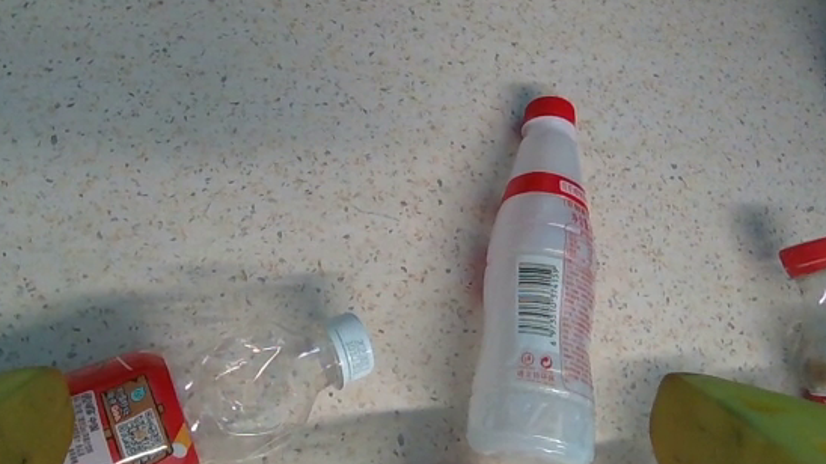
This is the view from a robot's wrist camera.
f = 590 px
[request] If the image is split into two equal columns numbered 0 and 1 from the left, which holds the crushed white-capped bottle at pixel (231, 384), column 1 or column 0?
[reply] column 0
[request] From the camera's perspective, if the gripper moves sideways to knock the crushed white-capped bottle at pixel (231, 384) aside, is the gripper side closest to the crushed white-capped bottle at pixel (231, 384) its left or right?
[reply] left
[request] Using screen coordinates where y increases downward, is the dy needed to move a cursor from the red-capped white bottle at pixel (540, 294) to the crushed white-capped bottle at pixel (231, 384) positive or negative?
[reply] positive
[request] Fill the blank with left or right so the sentence is incorrect for the camera view: 'The gripper is not to the ___ of the red-capped white bottle at pixel (540, 294).'
[reply] left
